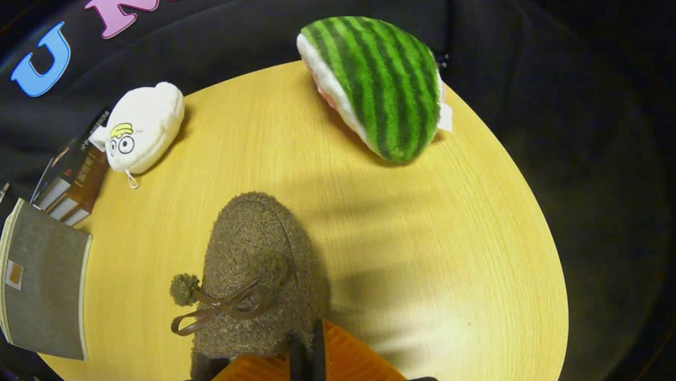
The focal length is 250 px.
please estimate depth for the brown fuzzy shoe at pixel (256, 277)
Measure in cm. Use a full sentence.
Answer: The brown fuzzy shoe at pixel (256, 277) sits 12.1 centimetres from the camera.
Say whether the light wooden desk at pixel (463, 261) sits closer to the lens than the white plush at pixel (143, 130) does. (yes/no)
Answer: yes
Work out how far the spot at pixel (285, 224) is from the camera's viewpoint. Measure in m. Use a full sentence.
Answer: The spot at pixel (285, 224) is at a depth of 0.160 metres.
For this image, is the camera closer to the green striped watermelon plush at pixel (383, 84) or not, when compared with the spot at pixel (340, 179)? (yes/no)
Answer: yes
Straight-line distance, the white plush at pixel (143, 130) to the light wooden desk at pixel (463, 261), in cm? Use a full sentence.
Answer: The light wooden desk at pixel (463, 261) lies at a distance from the white plush at pixel (143, 130) of about 45.6 centimetres.
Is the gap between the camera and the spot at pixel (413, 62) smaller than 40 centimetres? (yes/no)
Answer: yes
